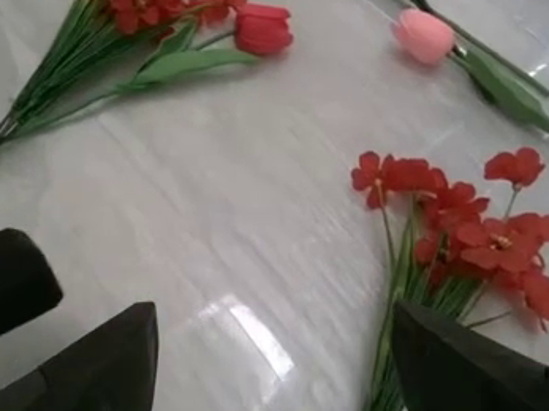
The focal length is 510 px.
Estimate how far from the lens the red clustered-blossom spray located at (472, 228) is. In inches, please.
approximately 11.6 in
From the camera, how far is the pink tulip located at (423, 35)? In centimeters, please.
approximately 38.7 cm
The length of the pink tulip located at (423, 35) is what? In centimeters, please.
approximately 4.7 cm
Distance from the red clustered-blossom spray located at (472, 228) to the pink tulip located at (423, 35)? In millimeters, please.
approximately 176 mm
